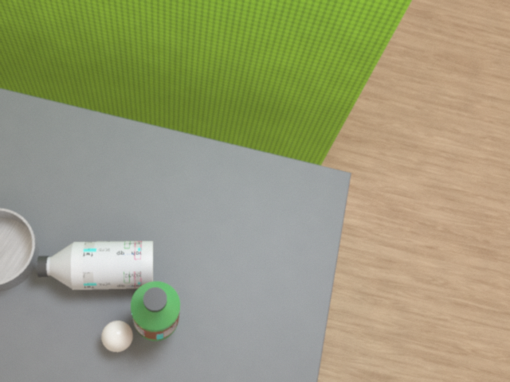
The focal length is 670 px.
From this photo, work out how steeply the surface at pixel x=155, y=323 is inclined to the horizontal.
around 54°

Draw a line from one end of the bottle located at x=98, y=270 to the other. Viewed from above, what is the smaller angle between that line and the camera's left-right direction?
around 3°

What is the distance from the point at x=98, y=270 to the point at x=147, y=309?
around 4.6 in

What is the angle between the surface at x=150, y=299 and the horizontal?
around 0°

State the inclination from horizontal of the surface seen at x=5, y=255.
around 0°

